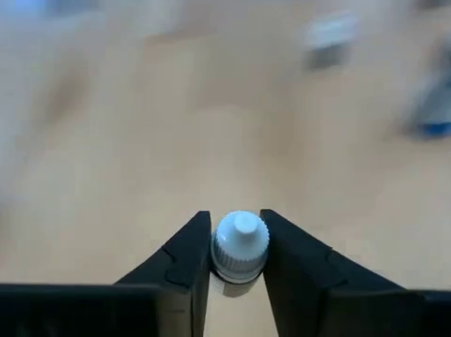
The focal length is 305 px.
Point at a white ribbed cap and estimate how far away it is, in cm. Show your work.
Pixel: (239, 267)
Edge pixels: (240, 211), (240, 283)
Apparent size = 283 - 211 = 72 px
Actual size ≈ 2.2 cm
Distance = focal length · actual size / apparent size = 305 · 2.2 / 72 = 9.3 cm
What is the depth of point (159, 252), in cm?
7.3
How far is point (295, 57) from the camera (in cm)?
30.2
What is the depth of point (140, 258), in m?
0.24
